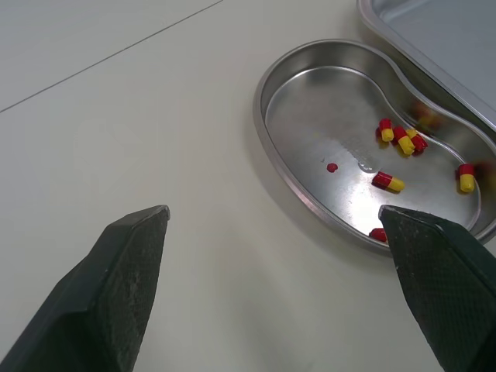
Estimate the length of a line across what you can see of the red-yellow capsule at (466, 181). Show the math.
True size ≈ 1.9 cm
Edges: (465, 164), (467, 192)
Size in pixels = √((467 - 465)² + (192 - 164)²) = 28 px
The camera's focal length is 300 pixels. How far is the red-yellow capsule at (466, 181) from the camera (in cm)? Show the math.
Distance from the camera = focal length · true size / size in pixels = 300 · 1.9 / 28 = 20.4 cm
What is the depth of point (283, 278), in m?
0.182
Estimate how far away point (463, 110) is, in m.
0.200
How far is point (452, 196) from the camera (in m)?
0.196
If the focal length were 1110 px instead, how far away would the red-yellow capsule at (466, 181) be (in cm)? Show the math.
Distance from the camera = focal length · true size / size in pixels = 1110 · 1.9 / 28 = 75.3 cm
